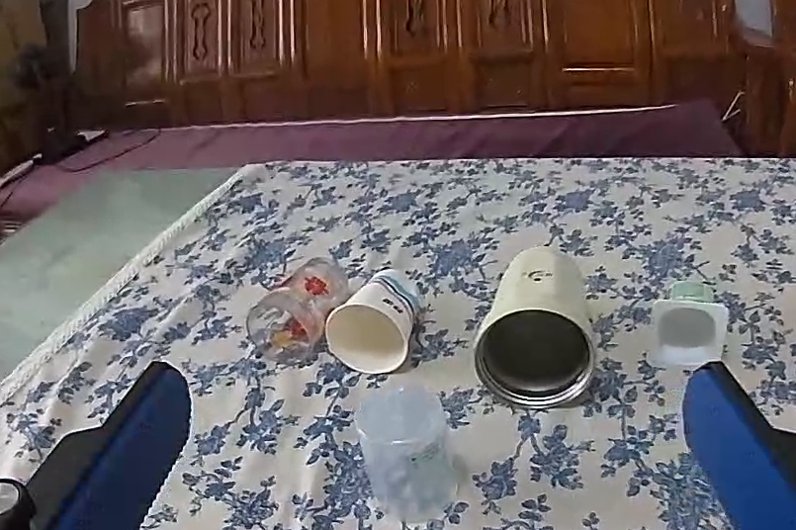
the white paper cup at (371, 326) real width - 89 mm
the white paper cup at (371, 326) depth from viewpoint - 500 mm
